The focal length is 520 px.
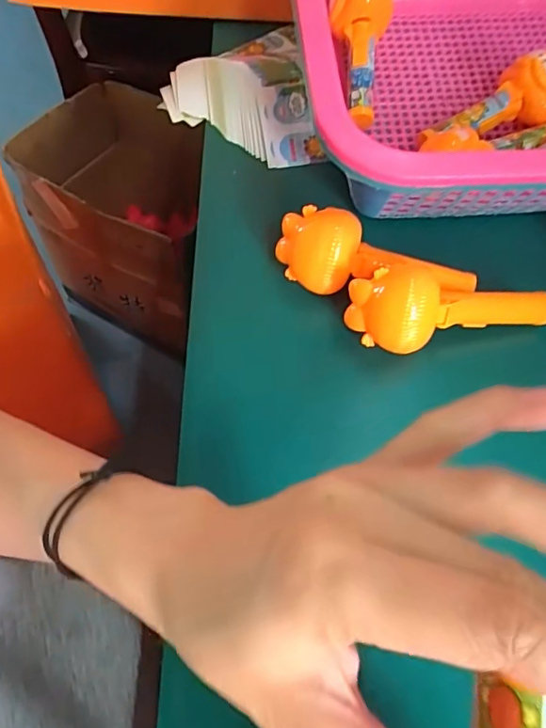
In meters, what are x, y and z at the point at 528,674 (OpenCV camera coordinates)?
(0.053, 0.065, 0.109)

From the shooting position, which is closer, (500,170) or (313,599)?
(313,599)

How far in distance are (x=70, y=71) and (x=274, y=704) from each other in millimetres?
1331

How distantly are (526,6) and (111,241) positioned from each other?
68.6 centimetres

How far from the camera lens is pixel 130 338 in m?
1.20

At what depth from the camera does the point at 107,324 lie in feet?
3.94

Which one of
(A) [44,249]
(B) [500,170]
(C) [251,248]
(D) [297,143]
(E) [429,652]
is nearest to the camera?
(E) [429,652]

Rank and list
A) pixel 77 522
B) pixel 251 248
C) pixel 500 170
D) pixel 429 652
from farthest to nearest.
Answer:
pixel 251 248 → pixel 500 170 → pixel 77 522 → pixel 429 652

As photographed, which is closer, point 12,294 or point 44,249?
point 12,294

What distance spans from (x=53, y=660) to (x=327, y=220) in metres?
0.29

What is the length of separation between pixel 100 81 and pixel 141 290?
0.42 metres

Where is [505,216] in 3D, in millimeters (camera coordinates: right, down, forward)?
(156, -99, 353)

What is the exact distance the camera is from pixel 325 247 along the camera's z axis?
0.30m

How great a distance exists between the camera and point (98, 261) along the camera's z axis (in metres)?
0.99

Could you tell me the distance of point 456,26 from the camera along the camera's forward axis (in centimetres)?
42.4

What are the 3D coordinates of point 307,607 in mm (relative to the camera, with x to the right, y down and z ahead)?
(8, 59, 128)

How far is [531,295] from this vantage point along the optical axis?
0.30 meters

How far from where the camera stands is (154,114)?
103.1 cm

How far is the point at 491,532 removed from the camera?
13.9 cm

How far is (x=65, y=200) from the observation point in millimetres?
891

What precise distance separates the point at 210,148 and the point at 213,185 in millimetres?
46

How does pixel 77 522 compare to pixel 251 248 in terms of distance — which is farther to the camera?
pixel 251 248

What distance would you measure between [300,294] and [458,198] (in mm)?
112
